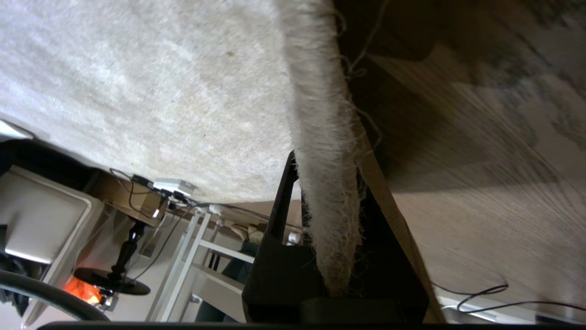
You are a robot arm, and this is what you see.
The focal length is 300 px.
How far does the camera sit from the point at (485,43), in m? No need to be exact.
0.17 m
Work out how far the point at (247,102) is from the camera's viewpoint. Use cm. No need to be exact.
31 cm
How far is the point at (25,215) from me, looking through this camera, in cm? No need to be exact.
107 cm
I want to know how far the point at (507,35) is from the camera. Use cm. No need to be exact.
16 cm
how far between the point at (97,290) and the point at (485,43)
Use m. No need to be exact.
1.65 m
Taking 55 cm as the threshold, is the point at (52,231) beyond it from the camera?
yes
